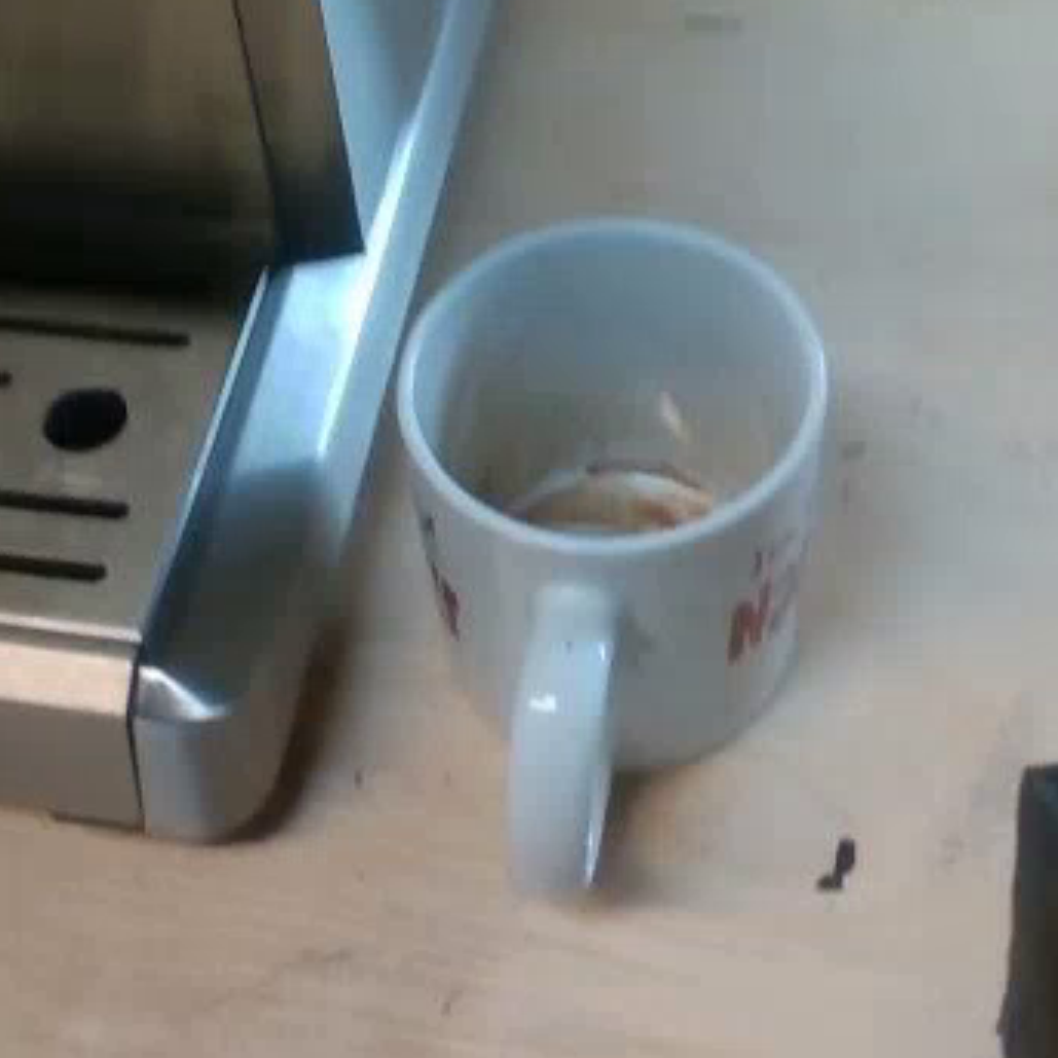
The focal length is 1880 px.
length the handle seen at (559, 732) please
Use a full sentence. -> The longest visible dimension of the handle seen at (559, 732) is 6 cm.
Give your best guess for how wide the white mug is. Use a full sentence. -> The span of the white mug from edge to edge is 8 cm.
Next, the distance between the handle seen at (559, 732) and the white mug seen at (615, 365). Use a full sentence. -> In the real scene, the handle seen at (559, 732) and the white mug seen at (615, 365) are separated by 10 cm, point to point.
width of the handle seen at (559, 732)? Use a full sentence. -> The true width of the handle seen at (559, 732) is 2 cm.
